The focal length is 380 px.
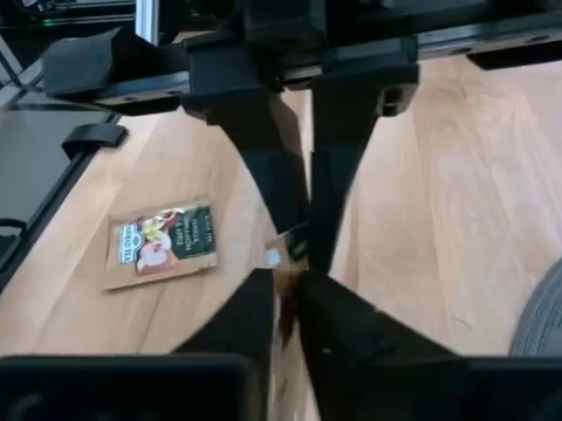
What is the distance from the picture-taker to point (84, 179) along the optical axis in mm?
309

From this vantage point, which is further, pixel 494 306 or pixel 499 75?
pixel 499 75

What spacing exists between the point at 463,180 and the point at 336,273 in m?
0.121

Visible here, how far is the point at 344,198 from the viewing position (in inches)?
5.03

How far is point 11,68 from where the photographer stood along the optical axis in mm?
2028

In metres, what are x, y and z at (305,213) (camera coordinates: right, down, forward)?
(0.008, 0.001, 0.133)

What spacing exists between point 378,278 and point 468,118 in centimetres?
17.9

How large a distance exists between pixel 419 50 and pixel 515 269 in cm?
16.8

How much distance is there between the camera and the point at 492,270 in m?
0.232

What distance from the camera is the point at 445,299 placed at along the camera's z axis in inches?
8.69

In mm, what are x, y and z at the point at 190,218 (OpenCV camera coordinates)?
(-66, 6, 270)

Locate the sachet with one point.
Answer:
(279, 253)

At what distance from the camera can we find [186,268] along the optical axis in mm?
243

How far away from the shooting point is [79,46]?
4.89 inches

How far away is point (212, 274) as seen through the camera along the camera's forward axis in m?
0.239

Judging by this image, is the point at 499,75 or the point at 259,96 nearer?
the point at 259,96

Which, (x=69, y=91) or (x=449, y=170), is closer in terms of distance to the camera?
(x=69, y=91)

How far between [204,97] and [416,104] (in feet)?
0.906
